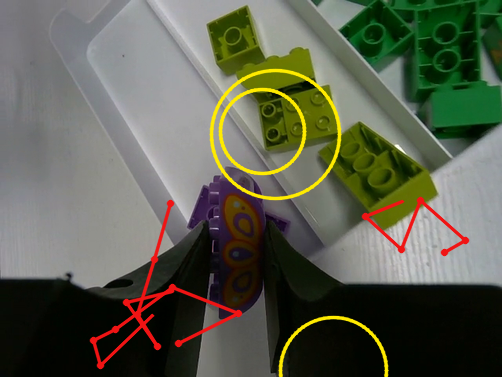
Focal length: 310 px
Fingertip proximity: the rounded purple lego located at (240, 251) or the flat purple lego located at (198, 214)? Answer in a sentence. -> For the rounded purple lego located at (240, 251) versus the flat purple lego located at (198, 214), the item nearer the tool tip is the rounded purple lego.
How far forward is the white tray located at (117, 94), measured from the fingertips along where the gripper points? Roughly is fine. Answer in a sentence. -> The forward offset of the white tray located at (117, 94) from the gripper's fingertips along the tool axis is 6 in.
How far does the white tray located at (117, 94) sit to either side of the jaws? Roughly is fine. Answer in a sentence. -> In the left-right direction, the white tray located at (117, 94) is displaced from the claw by 4 in to the left.
